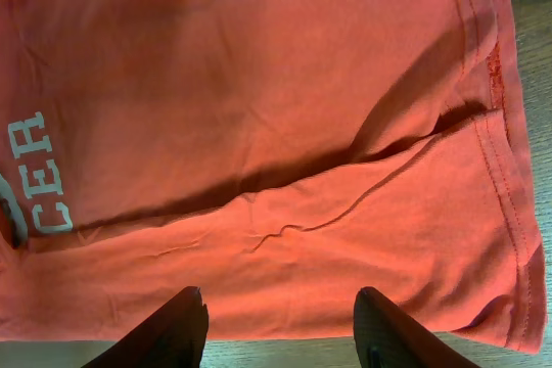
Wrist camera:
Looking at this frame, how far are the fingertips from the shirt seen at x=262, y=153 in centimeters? About 15.2 cm from the shirt seen at x=262, y=153.
